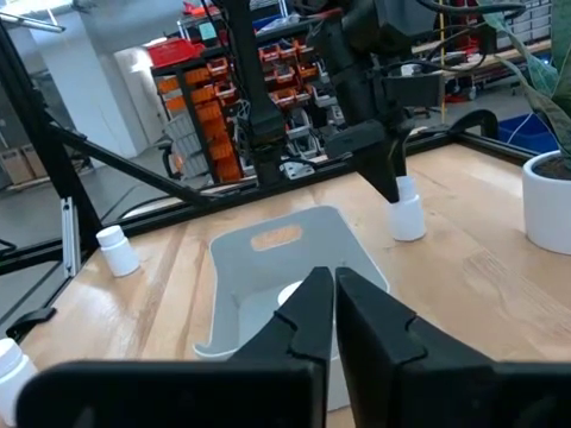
Depth reading at the surface at [204, 106]?
a. 254.0 cm b. 35.0 cm c. 67.8 cm d. 131.2 cm
a

Depth reading at the surface at [422, 27]?
a. 34.5 cm b. 13.3 cm c. 8.3 cm d. 21.4 cm
a

Find the real distance, not the image one, between the surface at [204, 106] and the surface at [422, 27].
a. 1137.8 cm b. 107.1 cm c. 235.5 cm d. 517.6 cm
c

